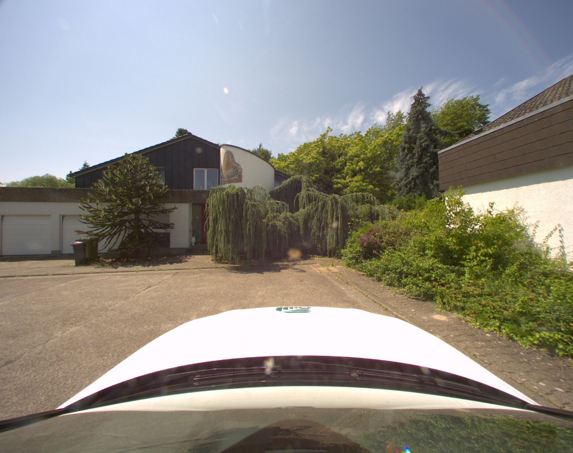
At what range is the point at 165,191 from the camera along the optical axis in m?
12.0

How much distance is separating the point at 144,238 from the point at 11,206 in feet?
25.1

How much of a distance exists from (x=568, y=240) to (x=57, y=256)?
64.9 feet

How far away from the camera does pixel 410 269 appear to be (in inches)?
191

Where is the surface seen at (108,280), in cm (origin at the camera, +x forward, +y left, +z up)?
(679, 575, -172)

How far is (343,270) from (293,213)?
19.9 ft

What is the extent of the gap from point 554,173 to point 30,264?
62.2 ft

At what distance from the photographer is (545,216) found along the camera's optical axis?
5.44m

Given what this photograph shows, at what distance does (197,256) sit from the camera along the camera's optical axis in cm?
1114

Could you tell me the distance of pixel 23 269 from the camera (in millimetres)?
8780

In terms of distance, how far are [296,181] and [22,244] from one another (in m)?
15.0

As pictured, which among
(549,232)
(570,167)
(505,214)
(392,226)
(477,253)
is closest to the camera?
(477,253)

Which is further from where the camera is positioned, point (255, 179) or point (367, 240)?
point (255, 179)

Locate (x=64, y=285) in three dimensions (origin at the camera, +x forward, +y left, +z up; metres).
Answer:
(6.31, 6.64, -1.75)

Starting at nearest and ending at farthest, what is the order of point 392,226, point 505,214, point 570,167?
point 570,167
point 505,214
point 392,226

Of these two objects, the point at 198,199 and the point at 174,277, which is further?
the point at 198,199

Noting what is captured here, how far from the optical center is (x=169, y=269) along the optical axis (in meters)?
8.02

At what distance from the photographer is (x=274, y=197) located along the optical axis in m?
12.3

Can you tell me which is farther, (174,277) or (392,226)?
(392,226)

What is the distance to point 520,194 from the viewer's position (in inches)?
224

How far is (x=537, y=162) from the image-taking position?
5.19 meters

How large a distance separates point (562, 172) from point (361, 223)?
4.82 m

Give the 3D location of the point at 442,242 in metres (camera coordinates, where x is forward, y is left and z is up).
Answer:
(5.04, -3.58, -0.40)
